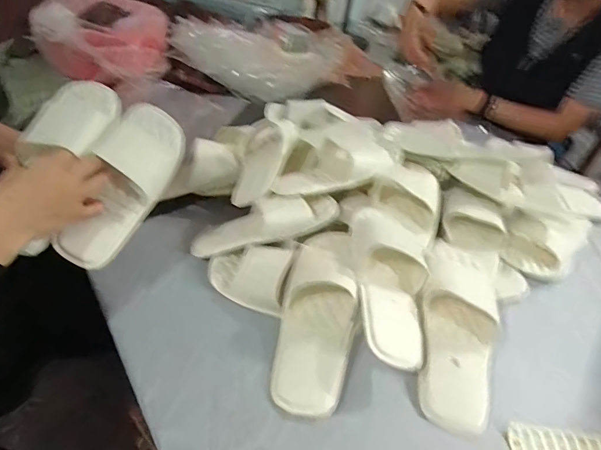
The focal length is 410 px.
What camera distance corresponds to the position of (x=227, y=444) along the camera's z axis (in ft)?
1.474

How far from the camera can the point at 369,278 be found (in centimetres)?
55.7

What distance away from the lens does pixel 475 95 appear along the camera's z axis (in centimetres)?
111.4

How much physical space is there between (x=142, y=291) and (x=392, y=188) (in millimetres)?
414

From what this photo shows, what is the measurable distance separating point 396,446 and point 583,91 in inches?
39.28

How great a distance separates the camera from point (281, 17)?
1339 millimetres

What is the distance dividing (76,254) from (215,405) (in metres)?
0.259

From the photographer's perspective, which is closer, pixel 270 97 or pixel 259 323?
pixel 259 323

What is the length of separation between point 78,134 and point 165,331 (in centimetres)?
29.6

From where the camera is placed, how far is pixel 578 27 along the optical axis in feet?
3.507

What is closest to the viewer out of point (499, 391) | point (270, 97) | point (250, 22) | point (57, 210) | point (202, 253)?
point (57, 210)

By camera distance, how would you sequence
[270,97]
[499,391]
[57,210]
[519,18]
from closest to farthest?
1. [57,210]
2. [499,391]
3. [270,97]
4. [519,18]

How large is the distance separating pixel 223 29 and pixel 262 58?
262 mm

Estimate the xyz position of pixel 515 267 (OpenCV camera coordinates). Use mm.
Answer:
(350, 69, 702)

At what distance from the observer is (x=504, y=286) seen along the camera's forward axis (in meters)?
0.665

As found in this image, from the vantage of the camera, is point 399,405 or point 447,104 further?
point 447,104

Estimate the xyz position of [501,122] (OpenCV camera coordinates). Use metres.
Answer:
(0.532, -0.275, 1.140)

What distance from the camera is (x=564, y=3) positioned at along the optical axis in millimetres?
1077

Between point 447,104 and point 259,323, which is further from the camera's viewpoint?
point 447,104

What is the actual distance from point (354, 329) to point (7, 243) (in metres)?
0.431

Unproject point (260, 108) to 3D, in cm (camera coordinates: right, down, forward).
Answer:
(-9.6, -27.3, 95.0)

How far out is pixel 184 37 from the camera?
3.688 ft

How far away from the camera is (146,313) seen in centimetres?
56.4
